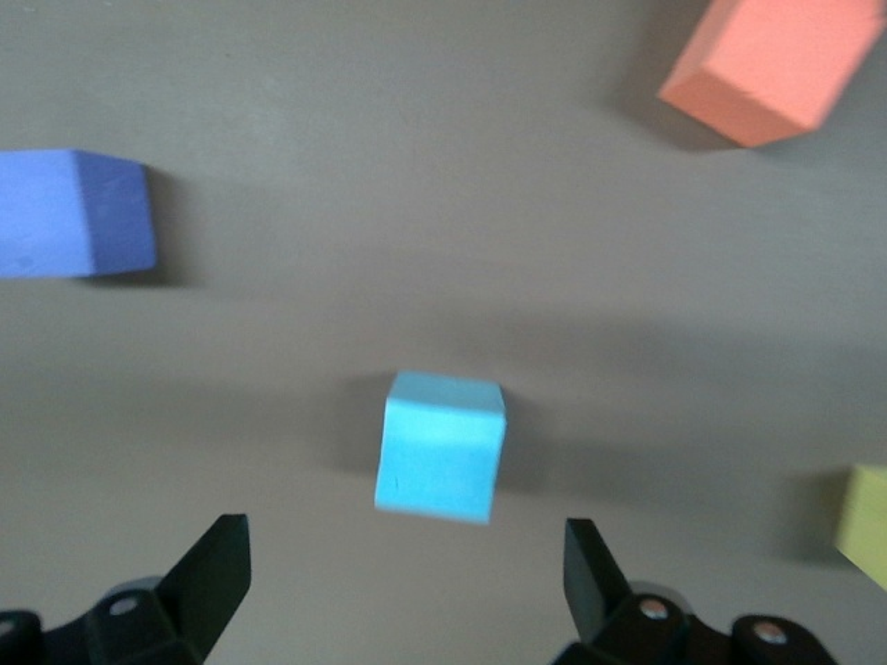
At what distance from the camera does the blue cube at 445,421 appear?
1: 0.183 m
2: 0.422 m
3: 0.120 m
4: 0.278 m

4

Which side would I find the blue cube at 445,421 on relative to my fingers, left or right?
1: left
2: right

2

